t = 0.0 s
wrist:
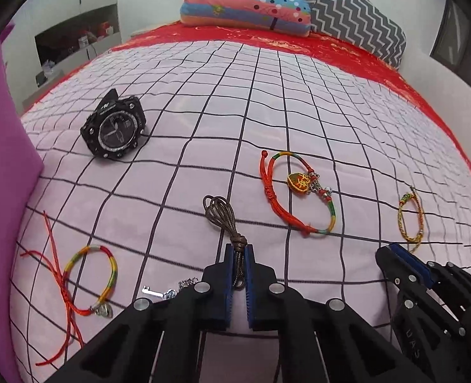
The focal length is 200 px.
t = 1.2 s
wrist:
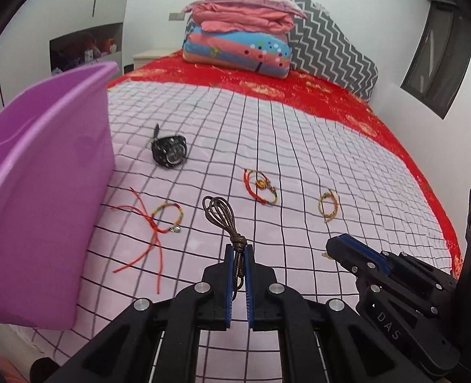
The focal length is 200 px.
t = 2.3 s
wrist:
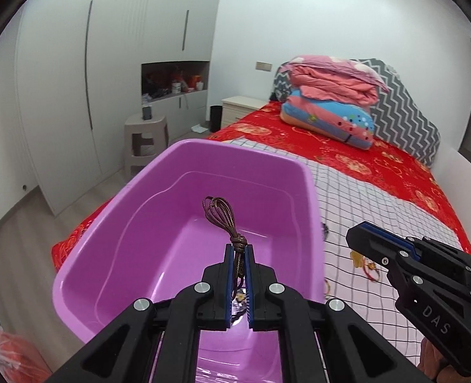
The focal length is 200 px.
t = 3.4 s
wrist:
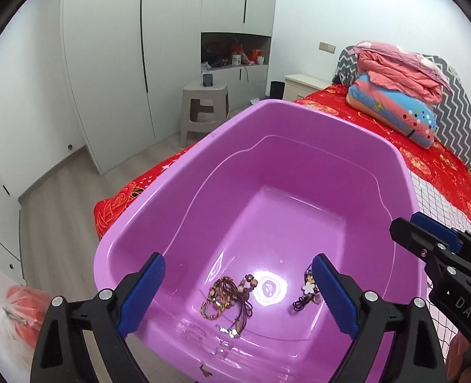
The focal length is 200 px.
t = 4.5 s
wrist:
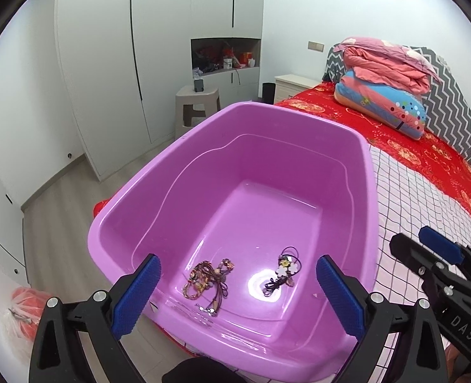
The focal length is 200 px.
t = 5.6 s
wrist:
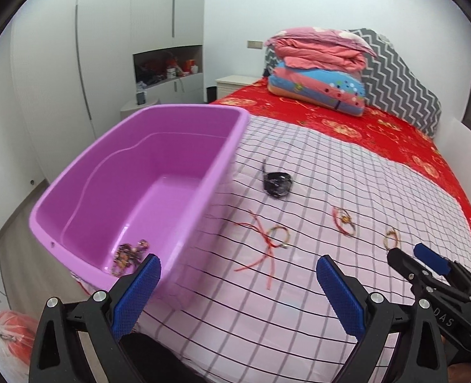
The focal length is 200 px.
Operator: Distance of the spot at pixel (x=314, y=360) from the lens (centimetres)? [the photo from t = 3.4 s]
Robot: Its depth is about 15.9 centimeters.
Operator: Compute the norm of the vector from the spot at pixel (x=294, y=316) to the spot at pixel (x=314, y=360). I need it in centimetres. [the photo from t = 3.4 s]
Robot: Roughly 7.9 centimeters in a straight line.
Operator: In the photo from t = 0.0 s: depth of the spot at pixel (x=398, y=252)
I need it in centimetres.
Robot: Roughly 11.3 centimeters from the viewpoint.
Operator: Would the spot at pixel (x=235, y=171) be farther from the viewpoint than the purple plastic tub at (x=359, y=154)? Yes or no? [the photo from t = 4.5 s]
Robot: Yes.
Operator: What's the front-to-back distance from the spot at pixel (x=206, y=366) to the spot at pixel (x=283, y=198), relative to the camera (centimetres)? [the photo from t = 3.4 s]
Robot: About 32.2 centimeters further away.
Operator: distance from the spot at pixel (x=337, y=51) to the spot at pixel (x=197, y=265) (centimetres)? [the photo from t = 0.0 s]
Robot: It comes to 107.5 centimeters.
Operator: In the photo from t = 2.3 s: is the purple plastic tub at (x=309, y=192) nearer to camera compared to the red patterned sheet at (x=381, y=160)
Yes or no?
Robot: Yes.
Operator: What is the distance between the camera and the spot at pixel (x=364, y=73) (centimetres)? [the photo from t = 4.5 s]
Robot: Approximately 76.4 centimeters.
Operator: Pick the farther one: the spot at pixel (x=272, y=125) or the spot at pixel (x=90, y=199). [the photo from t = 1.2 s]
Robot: The spot at pixel (x=272, y=125) is further away.
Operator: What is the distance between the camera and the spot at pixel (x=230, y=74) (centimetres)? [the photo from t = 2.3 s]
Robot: 194.5 centimeters, roughly.
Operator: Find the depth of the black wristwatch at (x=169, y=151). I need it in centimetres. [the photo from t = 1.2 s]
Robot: About 31.9 centimeters from the camera.
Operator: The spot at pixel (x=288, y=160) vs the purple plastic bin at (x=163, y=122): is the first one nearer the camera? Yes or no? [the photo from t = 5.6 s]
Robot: No.
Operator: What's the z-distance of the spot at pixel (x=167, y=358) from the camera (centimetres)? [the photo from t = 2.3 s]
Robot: The spot at pixel (x=167, y=358) sits about 3.9 centimeters away.
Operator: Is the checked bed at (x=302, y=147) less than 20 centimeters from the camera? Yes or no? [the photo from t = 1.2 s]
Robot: No.
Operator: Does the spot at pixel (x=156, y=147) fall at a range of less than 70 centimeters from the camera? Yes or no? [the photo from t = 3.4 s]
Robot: No.
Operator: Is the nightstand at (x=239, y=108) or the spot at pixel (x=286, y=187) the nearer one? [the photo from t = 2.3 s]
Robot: It looks like the spot at pixel (x=286, y=187) is nearer.
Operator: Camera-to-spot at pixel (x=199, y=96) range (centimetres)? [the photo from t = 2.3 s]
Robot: 206.6 centimeters or so.
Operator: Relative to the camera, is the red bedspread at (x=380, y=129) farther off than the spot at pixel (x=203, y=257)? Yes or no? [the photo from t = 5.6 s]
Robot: Yes.
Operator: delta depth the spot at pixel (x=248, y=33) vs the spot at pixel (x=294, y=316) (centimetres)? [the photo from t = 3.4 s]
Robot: 125.4 centimeters, approximately.
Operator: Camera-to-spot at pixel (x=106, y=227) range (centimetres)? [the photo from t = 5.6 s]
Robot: It's 30.7 centimeters away.
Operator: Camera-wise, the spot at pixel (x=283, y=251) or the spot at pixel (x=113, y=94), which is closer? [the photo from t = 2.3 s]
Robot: It's the spot at pixel (x=283, y=251).
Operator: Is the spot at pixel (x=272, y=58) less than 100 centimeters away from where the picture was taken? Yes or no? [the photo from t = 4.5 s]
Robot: No.
